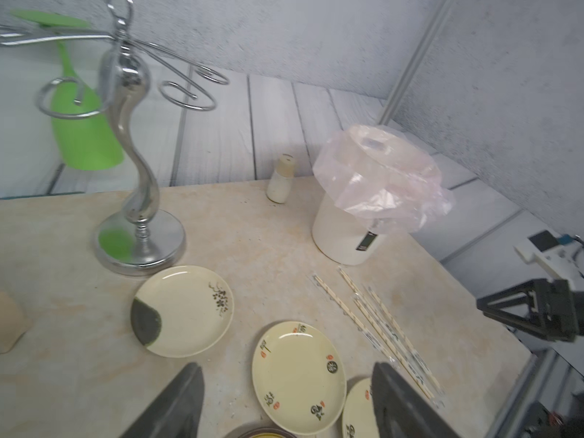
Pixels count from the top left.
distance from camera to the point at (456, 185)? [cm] The point at (456, 185) sits about 73.0cm away.
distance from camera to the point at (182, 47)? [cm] The point at (182, 47) sits about 45.0cm away.
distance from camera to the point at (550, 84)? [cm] The point at (550, 84) sits about 57.5cm away.
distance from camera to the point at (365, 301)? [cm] The point at (365, 301) sits about 52.2cm away.
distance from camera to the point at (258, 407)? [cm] The point at (258, 407) sits about 32.4cm away.
